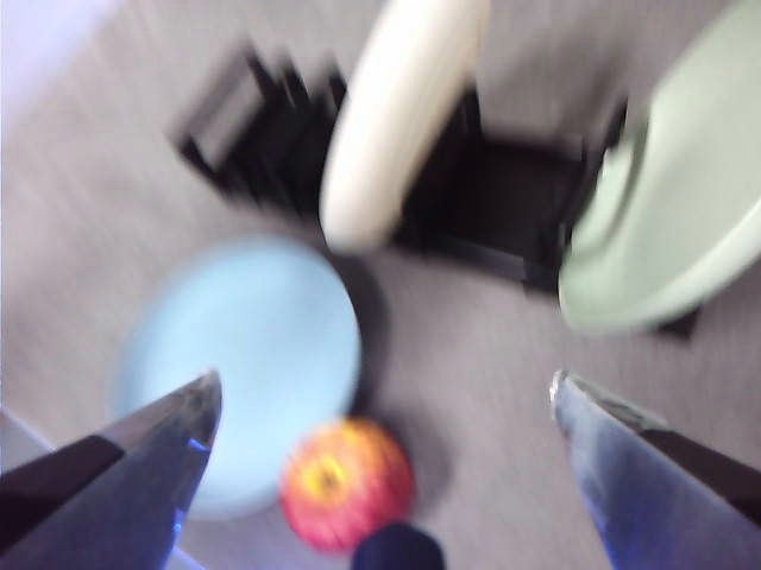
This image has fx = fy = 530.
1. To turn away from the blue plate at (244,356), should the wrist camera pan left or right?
right
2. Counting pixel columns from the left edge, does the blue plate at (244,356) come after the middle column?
no
